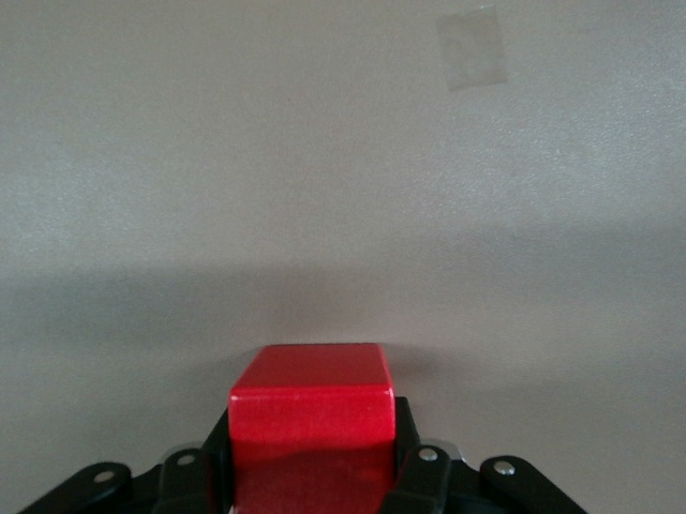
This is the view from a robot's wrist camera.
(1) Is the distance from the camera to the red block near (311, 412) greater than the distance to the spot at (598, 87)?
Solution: no
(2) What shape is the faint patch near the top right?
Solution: Roughly rectangular
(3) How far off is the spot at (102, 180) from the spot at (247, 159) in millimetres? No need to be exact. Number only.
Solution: 58
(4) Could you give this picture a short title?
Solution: Gripper on a plain surface
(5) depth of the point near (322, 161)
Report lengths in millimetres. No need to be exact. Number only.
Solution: 163
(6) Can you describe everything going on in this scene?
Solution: Black gripper jaws with metal screws reach in from the bottom edge, with a glossy red block between them. Behind is a plain, pale grey surface with soft shadows and a small patch of what looks like clear tape near the top right.
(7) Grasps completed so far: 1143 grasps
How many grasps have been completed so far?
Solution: 1143 grasps
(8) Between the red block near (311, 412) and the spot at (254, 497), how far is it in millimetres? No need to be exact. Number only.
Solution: 31
